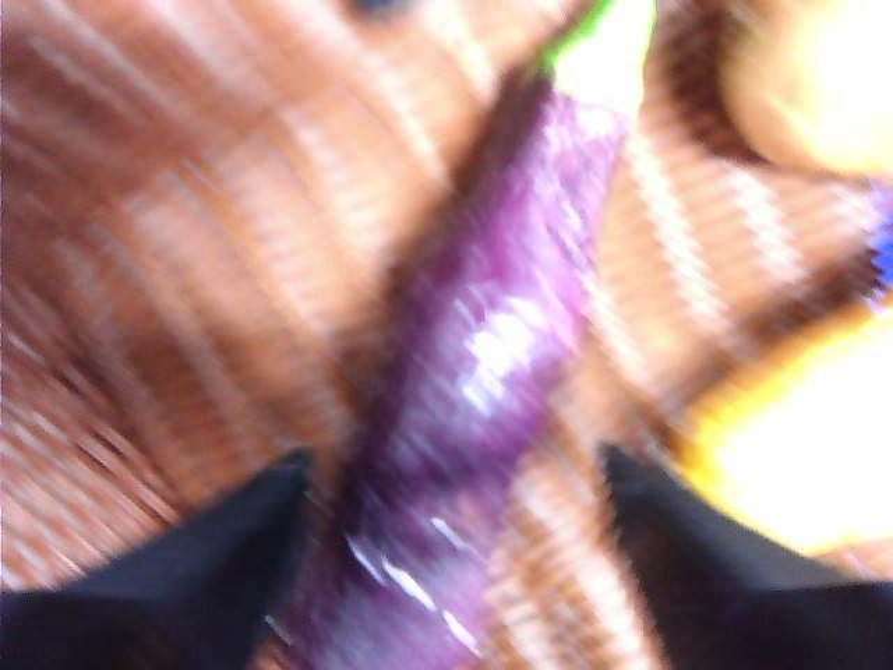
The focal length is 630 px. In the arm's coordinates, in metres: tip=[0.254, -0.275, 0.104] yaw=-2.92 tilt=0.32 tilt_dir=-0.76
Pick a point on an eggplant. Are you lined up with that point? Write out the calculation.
Eggplant: at (489, 351)
Where the gripper would land: (465, 450)
Error right in the image: about 0.005 m
Error up in the image: about 0.021 m
Image right, in the arm's axes = (cos(yaw), sin(yaw)) = (cos(-2.92), sin(-2.92)) = (-0.976, -0.220)
Image up, in the arm's axes = (-sin(yaw), cos(yaw)) = (0.220, -0.976)
Move = error right * image right + error up * image up = 0.005 * (-0.976, -0.220) + 0.021 * (0.220, -0.976) = (0.000, -0.022) m
Target = tip + move = (0.254, -0.275) + (0.000, -0.022) = (0.254, -0.297) m
Distance to move = sqrt(0.000^2 + (-0.022)^2) = 0.022 m
Lined up (within 0.02 m)? 0.022 >= 0.02, so no
